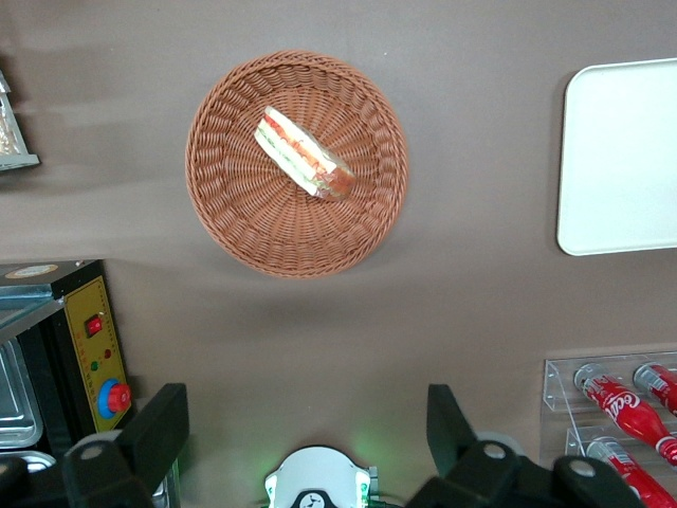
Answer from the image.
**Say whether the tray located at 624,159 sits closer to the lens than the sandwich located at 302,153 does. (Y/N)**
N

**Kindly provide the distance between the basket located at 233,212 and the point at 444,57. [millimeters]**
362mm

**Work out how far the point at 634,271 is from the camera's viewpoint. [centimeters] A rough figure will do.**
64cm

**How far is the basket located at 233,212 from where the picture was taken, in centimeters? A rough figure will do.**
59cm

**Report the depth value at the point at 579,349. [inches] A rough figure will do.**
27in

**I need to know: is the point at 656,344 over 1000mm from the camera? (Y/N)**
N

